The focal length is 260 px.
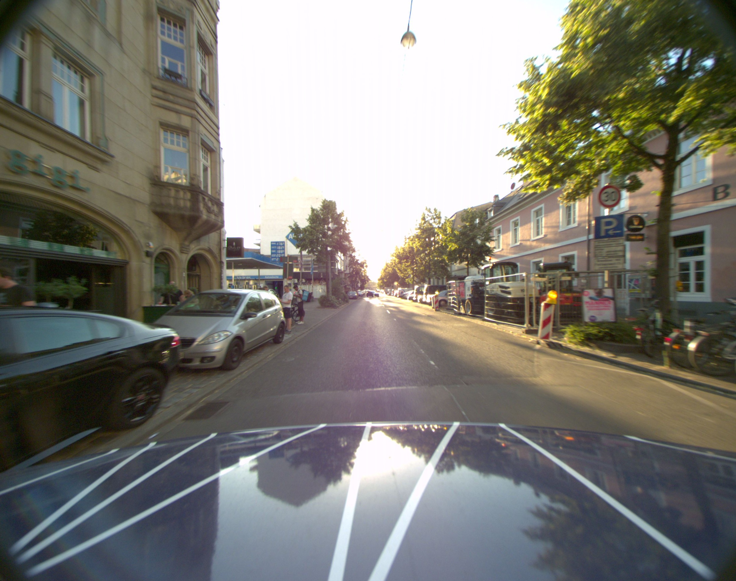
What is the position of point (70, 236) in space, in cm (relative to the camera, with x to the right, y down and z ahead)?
(-1159, -221, 1001)

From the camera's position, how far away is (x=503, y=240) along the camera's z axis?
951 inches

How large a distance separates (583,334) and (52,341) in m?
10.00

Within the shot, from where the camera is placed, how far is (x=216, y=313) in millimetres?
6592

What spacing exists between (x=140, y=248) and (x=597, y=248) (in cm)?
1315

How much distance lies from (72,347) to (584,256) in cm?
1996

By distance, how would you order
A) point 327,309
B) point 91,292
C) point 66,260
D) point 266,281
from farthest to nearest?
point 266,281 → point 327,309 → point 91,292 → point 66,260

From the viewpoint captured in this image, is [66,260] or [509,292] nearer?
[66,260]

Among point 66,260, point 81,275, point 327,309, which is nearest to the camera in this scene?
point 66,260

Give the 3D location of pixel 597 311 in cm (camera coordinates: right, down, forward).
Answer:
(589, 47, 668)

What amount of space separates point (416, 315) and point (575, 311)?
27.0 feet

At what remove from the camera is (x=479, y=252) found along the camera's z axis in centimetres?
1795

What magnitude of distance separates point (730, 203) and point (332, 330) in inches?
578

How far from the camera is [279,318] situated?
7598mm

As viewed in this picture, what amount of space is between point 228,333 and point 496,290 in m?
11.0

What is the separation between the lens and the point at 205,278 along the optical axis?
40.6 ft

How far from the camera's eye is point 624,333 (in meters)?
6.11

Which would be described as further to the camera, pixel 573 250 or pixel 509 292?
pixel 573 250

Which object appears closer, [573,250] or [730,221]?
[730,221]

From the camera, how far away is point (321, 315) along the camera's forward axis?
17101 millimetres

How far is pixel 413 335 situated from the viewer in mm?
9218

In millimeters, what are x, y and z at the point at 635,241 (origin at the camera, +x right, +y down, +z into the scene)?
(11809, -2314, 11474)

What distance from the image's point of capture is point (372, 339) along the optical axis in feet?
28.6
